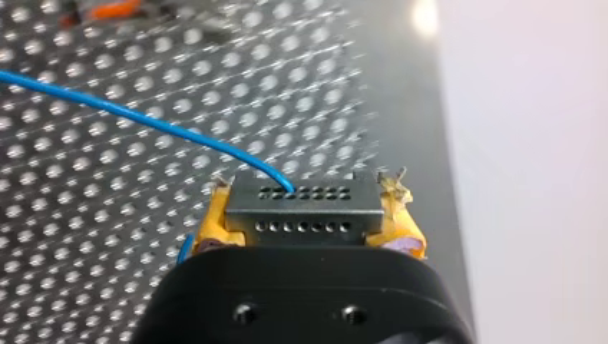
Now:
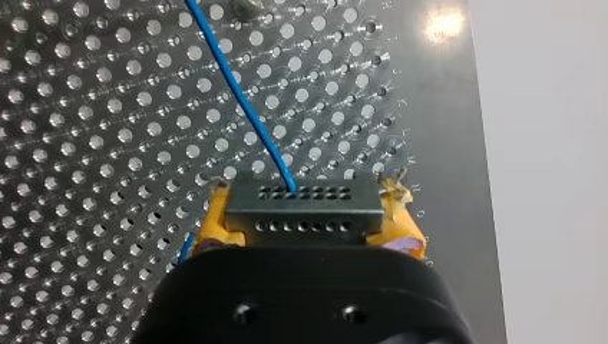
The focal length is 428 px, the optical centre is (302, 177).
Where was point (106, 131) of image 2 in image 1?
[92, 152]
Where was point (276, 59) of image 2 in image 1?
[251, 78]
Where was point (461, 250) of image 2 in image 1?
[436, 251]
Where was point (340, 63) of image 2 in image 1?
[313, 81]
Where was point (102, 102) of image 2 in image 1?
[87, 125]
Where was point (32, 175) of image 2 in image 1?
[23, 196]
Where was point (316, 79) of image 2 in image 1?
[290, 96]
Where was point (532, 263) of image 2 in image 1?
[505, 260]
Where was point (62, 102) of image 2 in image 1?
[48, 127]
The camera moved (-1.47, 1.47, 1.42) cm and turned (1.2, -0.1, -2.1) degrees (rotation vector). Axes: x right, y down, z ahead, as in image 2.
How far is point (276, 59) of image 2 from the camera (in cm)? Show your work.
Match in image 1: (251, 78)
Lens distortion: small
Corrected for the turn = (251, 78) rotated by (-1.2, 0.1, 2.1) degrees = (255, 86)
Shift in y = 86 - 59 = 27 px
Pixels from centre = 86 - 177 = -91 px
Depth = (focal length * move down - pixels from centre * move ahead) / shift = (428 * 1.47 - (-91) * 1.42) / 27 = (629.16 - (-129.22)) / 27 = 758.38 / 27 = 28.1 cm
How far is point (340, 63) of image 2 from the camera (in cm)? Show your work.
Match in image 1: (313, 81)
Lens distortion: small
Corrected for the turn = (313, 81) rotated by (-1.2, 0.1, 2.1) degrees = (317, 91)
Shift in y = 91 - 63 = 28 px
Pixels from centre = 91 - 177 = -86 px
Depth = (focal length * move down - pixels from centre * move ahead) / shift = (428 * 1.47 - (-86) * 1.42) / 28 = (629.16 - (-122.12)) / 28 = 751.28 / 28 = 26.8 cm
